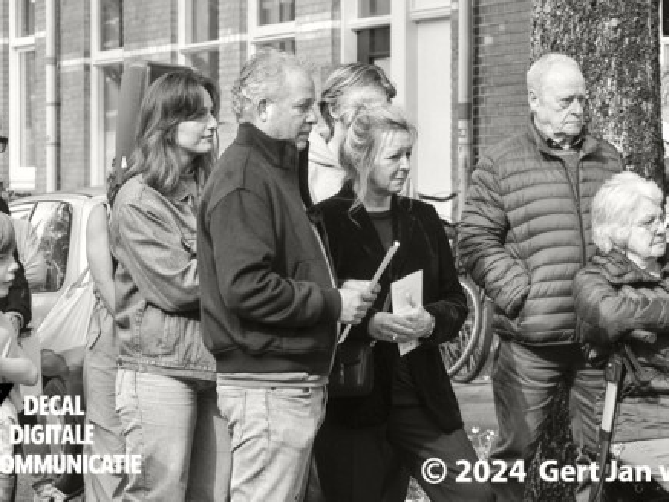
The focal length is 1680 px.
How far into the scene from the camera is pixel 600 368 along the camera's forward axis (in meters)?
6.17

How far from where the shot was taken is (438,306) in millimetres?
5843

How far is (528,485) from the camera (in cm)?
690

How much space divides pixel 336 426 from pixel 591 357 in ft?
3.23

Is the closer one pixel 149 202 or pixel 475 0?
pixel 149 202

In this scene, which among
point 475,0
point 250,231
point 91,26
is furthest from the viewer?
point 91,26

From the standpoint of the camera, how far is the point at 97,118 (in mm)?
21747

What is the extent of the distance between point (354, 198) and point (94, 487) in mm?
1796

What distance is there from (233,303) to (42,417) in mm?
4422

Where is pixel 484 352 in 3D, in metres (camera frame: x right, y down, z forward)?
(1.11, 0.75, 12.42)

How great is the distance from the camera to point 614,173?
257 inches

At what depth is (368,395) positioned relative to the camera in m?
5.80

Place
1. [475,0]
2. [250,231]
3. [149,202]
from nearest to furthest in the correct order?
[250,231]
[149,202]
[475,0]

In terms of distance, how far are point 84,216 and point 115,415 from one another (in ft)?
11.1

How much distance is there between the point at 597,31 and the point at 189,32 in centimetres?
1284

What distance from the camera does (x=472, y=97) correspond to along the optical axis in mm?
14408

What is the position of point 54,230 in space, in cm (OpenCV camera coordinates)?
(-167, -12, 1011)

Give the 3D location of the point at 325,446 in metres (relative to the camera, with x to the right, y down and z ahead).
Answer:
(-0.03, 0.68, 5.86)

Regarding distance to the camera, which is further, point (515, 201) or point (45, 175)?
point (45, 175)

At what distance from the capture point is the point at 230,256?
509 centimetres

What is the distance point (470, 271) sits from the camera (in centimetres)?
670

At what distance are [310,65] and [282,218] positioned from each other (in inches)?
27.4

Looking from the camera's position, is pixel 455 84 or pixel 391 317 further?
pixel 455 84
